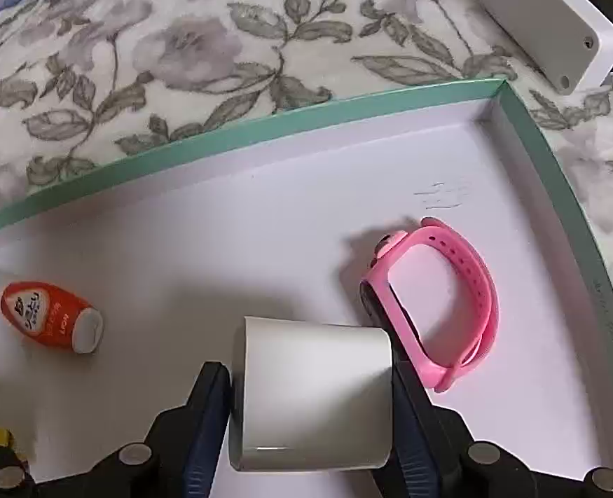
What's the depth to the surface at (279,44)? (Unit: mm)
230 mm
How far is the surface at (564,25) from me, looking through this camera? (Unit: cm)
18.1 cm
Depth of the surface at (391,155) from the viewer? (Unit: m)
0.195 m
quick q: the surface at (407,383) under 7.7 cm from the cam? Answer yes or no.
No
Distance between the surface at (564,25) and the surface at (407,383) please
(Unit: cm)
20.8 cm
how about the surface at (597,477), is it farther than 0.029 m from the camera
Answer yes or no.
Yes
